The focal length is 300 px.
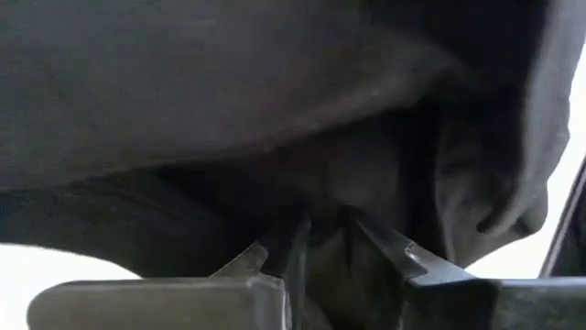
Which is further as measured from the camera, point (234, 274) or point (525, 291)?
point (234, 274)

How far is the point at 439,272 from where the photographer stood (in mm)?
60

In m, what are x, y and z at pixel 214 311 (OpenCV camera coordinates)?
(-0.010, 0.017, 0.036)

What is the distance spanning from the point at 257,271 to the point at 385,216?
0.070 m

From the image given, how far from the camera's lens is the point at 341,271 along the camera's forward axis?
108 millimetres

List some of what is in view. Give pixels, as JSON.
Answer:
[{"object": "cloth", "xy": [326, 233]}]

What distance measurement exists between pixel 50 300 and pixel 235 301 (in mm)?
23

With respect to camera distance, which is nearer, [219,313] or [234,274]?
[219,313]

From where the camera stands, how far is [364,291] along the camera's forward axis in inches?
3.18

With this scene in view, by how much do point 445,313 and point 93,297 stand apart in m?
0.048

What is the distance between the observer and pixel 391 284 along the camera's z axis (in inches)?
2.49

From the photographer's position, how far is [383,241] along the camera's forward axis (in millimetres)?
74

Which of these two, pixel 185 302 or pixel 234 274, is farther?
pixel 234 274

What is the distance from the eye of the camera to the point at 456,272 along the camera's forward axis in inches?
2.36

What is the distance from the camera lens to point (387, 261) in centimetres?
6.5

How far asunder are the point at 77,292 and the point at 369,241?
2.40 inches

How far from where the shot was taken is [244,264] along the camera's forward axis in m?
0.064

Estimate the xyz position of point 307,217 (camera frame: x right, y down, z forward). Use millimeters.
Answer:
(4, 15, 93)
